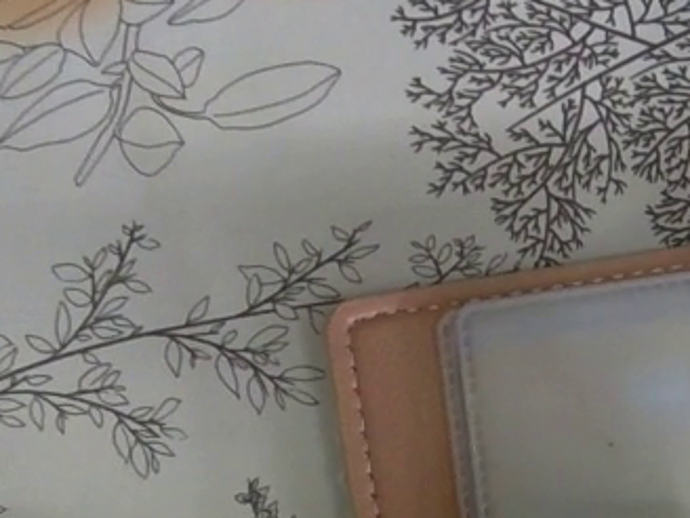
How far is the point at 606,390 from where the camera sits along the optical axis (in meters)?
0.123

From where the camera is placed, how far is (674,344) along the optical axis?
124 mm

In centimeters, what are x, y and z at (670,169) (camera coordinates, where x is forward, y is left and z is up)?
(12.8, -4.9, 1.3)

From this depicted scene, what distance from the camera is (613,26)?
129 mm

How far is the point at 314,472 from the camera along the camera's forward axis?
4.58 inches

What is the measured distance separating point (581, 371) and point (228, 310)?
5.3cm

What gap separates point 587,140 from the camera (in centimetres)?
12.7

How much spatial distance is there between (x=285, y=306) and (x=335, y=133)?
2.6cm

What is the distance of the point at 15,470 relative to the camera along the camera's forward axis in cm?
11.1

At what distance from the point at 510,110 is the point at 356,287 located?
3.5 centimetres

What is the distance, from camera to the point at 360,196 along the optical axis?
121mm

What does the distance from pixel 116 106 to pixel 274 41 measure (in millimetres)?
25

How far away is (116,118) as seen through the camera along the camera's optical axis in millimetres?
118

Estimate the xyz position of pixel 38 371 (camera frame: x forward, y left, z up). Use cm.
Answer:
(11.3, 4.3, -1.6)

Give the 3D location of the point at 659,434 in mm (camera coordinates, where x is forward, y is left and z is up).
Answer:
(123, -47, -26)

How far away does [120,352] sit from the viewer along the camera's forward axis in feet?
0.376

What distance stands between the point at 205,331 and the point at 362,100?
41 millimetres

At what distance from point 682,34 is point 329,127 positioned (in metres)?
0.057
